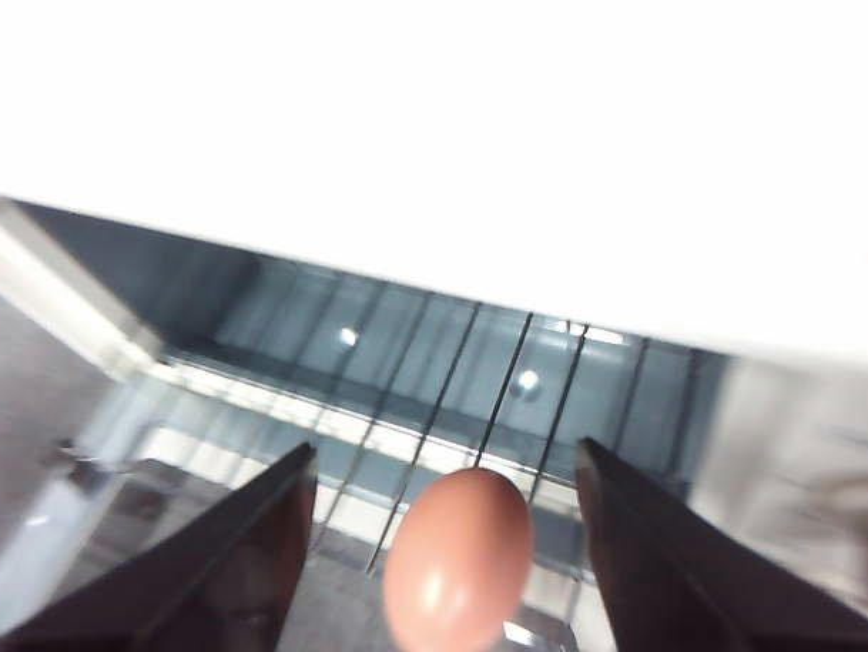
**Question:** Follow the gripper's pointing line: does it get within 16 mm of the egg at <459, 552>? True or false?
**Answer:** false

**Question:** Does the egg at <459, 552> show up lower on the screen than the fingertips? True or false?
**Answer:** true

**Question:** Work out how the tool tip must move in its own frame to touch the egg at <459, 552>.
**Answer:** right by 2 mm, down by 28 mm, forward by 7 mm

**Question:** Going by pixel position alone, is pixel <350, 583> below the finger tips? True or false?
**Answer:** true

